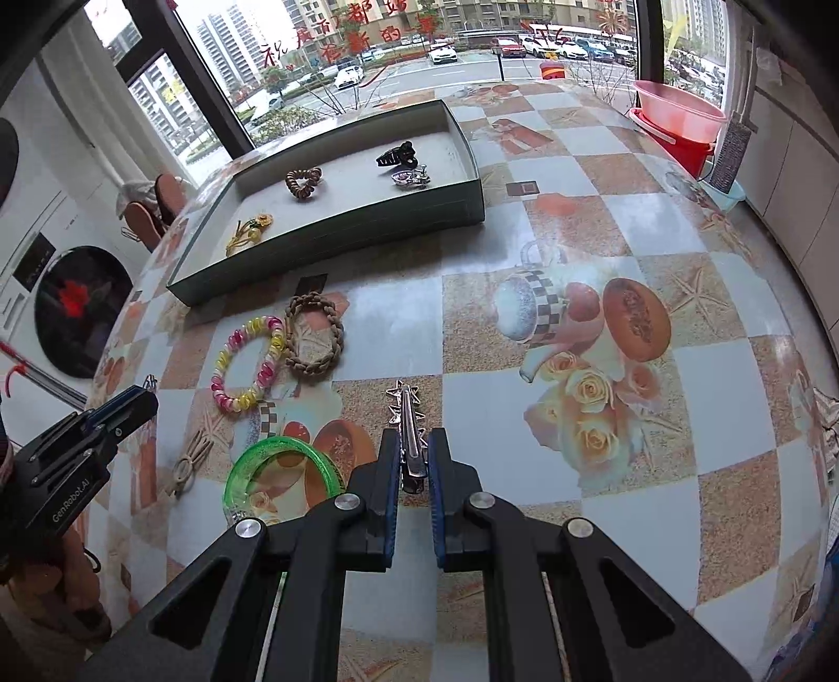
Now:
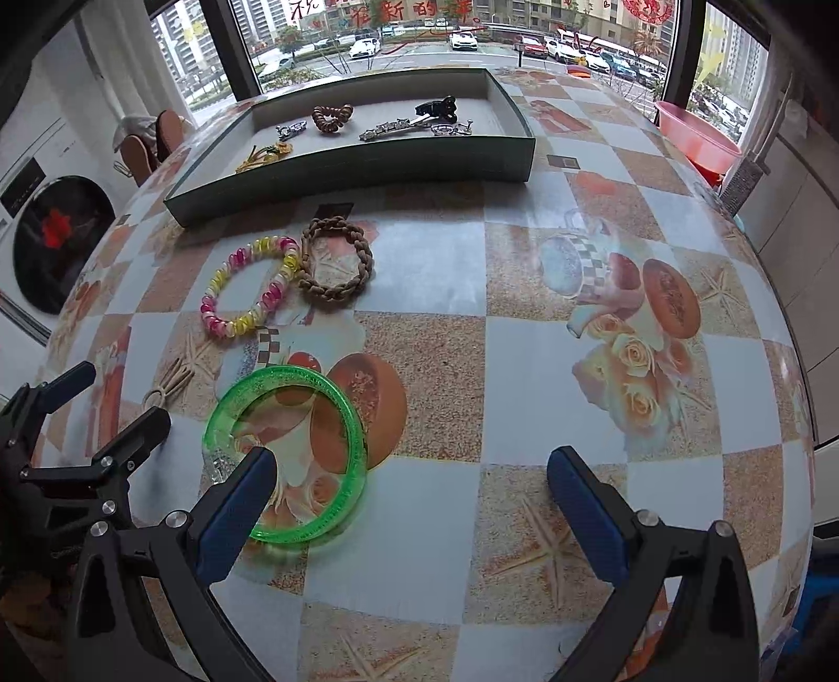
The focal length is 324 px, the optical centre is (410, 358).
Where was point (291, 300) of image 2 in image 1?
[282, 376]
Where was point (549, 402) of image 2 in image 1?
[500, 449]
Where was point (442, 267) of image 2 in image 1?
[403, 330]
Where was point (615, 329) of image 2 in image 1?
[570, 366]
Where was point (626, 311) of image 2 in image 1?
[583, 345]
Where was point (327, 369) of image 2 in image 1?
[314, 435]
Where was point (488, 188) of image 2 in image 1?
[446, 237]
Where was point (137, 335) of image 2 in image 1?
[162, 409]
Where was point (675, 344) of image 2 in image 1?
[638, 369]
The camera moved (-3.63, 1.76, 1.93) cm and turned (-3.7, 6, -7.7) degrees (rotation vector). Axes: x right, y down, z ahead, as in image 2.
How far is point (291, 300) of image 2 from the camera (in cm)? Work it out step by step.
In image 1: (282, 376)
Lens distortion: small
With the camera's turn undone = (282, 376) rotated by (3.7, -6, 7.7) degrees = (241, 335)
Parallax in x = 241 - 291 = -50 px
Pixels from centre = 241 - 410 = -169 px
Depth = (focal length · move right - pixels from centre · move ahead) / parallax = (324 · (-3.63) - (-169) · 1.93) / (-50) = (-1176.12 - (-326.17)) / (-50) = -849.95 / (-50) = 17.0 cm
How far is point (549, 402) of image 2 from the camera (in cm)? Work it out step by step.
In image 1: (500, 449)
Lens distortion: too large to triangulate
Depth by eye ≈ 12.3 cm
